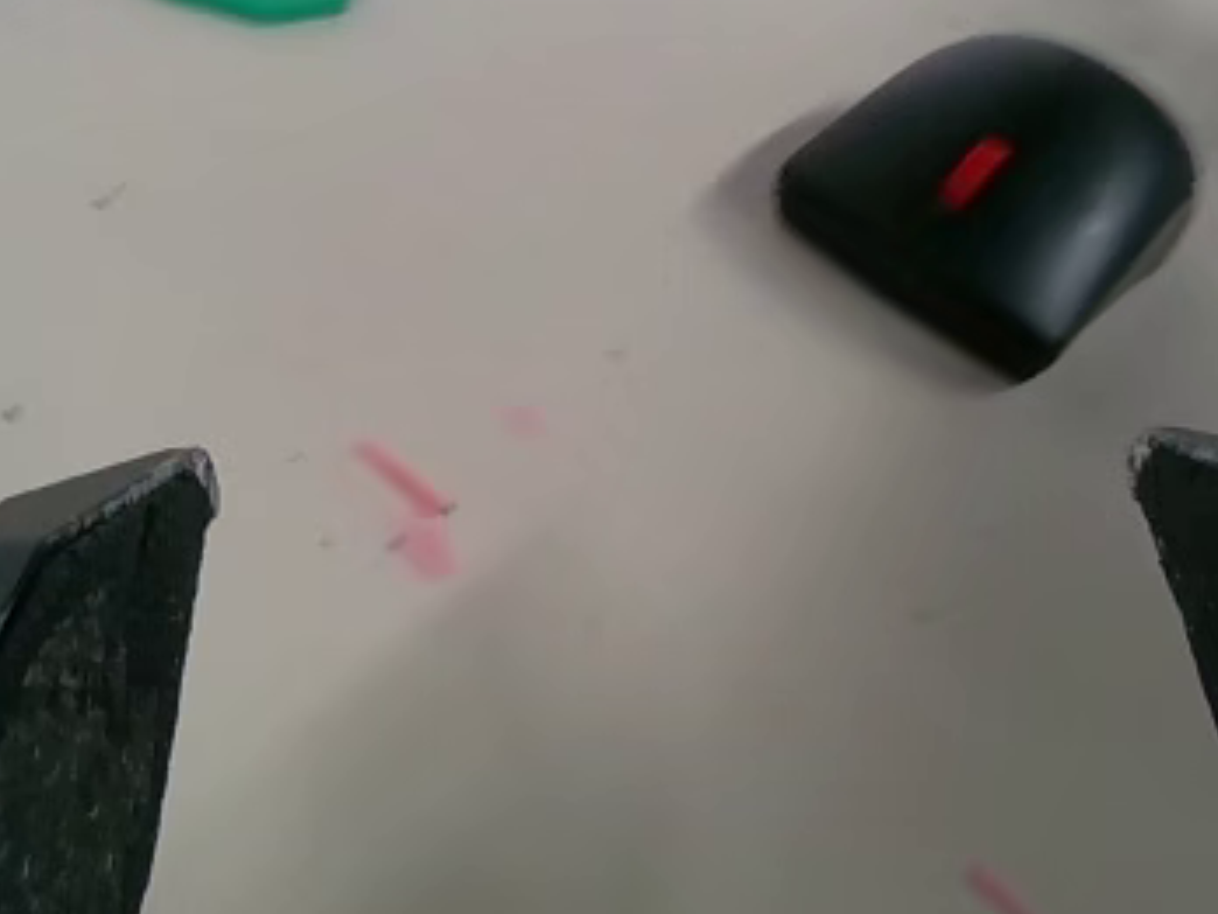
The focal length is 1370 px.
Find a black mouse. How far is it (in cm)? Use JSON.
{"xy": [1009, 183], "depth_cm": 24.2}
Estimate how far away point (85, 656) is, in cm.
7.6
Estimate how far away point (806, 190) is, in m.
0.245
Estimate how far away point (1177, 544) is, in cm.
9.7
